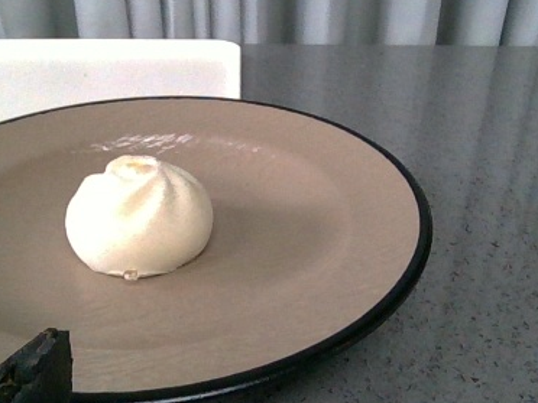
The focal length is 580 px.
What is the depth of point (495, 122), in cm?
44.4
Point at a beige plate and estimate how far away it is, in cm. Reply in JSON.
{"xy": [333, 198], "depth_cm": 26.0}
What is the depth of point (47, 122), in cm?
30.9
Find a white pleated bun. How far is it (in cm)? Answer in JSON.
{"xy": [139, 217], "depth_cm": 21.8}
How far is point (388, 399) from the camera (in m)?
0.203
